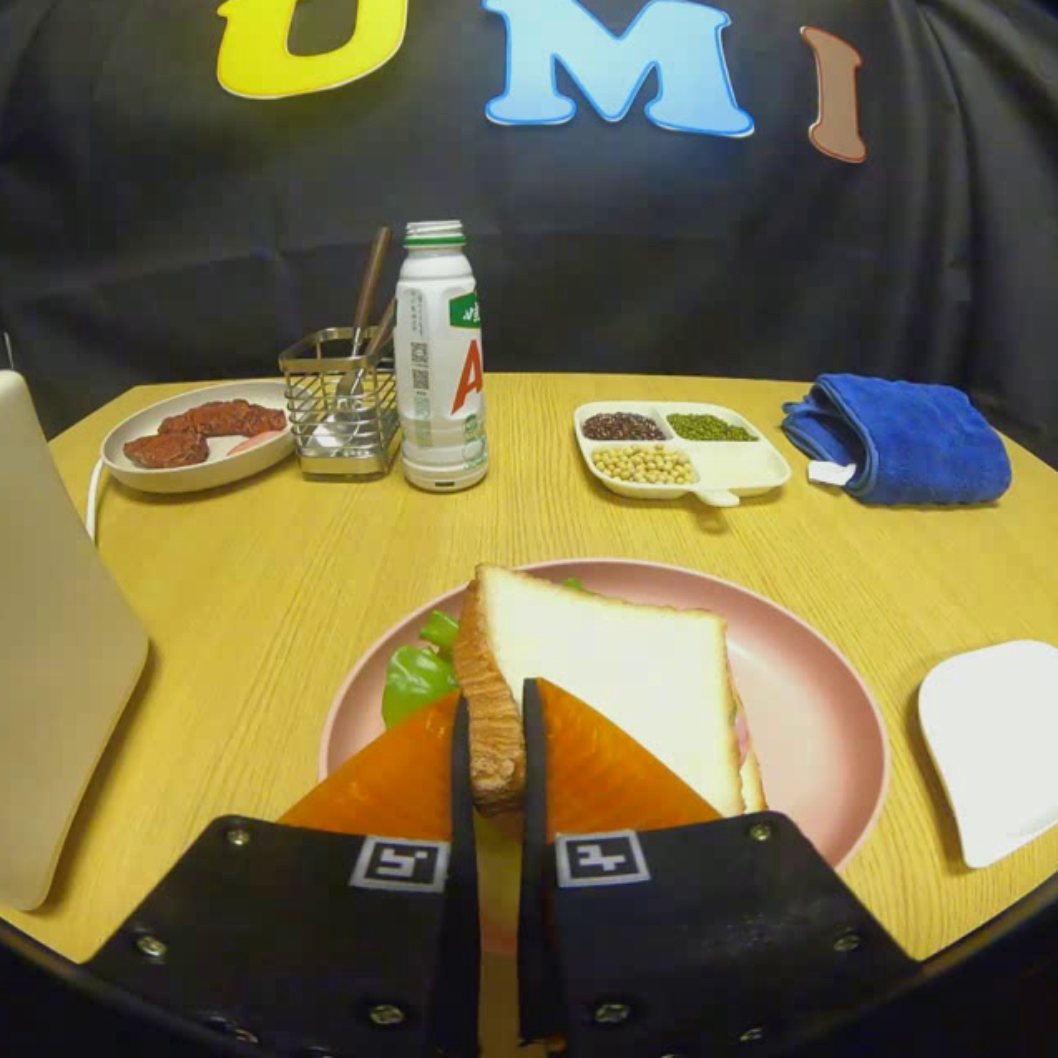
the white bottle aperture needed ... 2.2 inches.
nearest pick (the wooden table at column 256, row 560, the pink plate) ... The pink plate.
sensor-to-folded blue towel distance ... 13.6 inches.
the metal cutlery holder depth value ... 15.2 inches.
